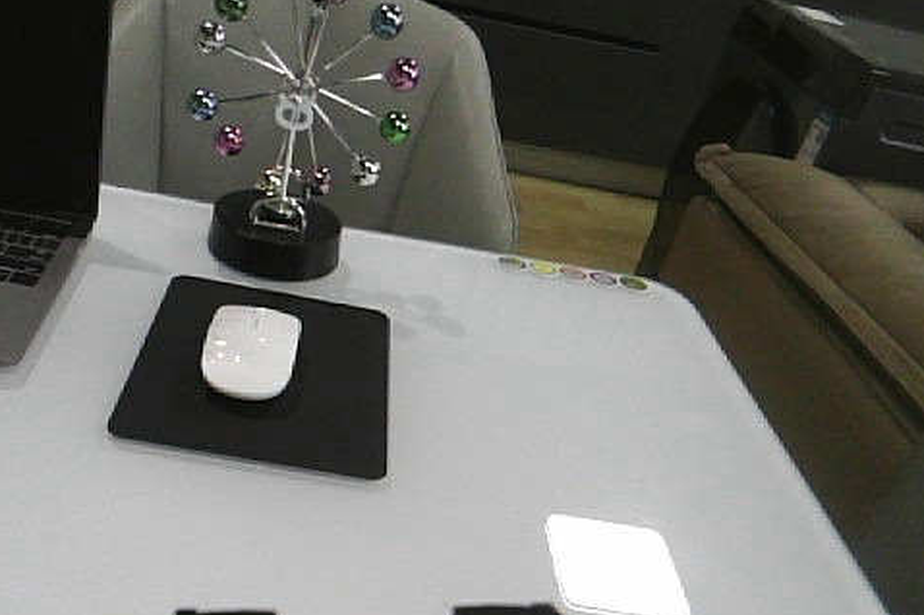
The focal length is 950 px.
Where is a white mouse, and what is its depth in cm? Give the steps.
Position in the image: (254, 341)
Endpoints: (206, 343), (295, 361)
Size in the image = √((295 − 206)² + (361 − 343)²) = 91 px
Real size ≈ 5.7 cm
Depth = focal length × real size ÷ size in the image = 950 × 5.7 ÷ 91 = 59.5 cm
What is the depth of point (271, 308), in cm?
65.7
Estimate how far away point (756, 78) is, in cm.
195.2
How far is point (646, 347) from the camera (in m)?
0.761
